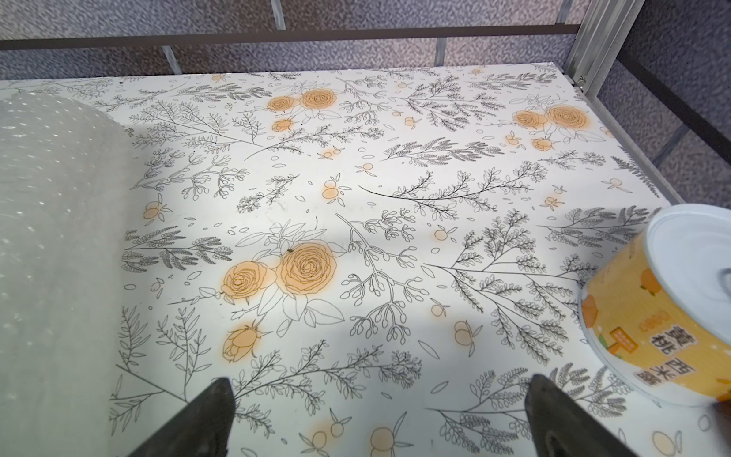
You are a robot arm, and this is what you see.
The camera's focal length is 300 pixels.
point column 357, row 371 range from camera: 16 cm
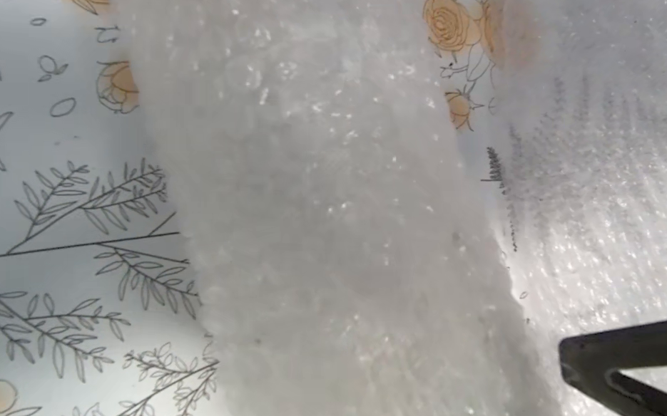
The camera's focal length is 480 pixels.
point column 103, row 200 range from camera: 16 cm
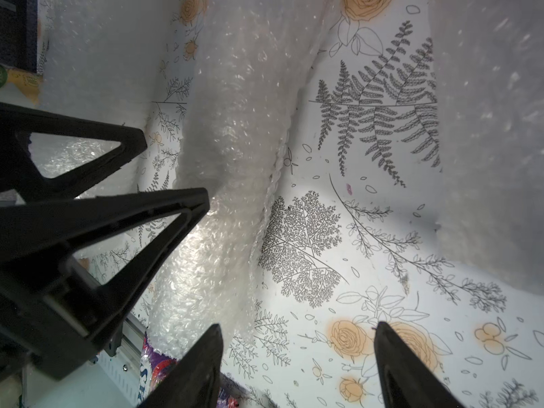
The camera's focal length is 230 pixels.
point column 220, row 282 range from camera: 18 cm
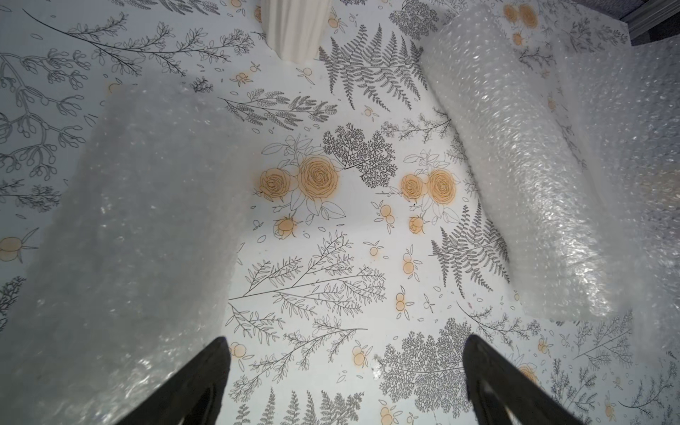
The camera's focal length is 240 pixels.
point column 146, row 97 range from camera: 12 cm
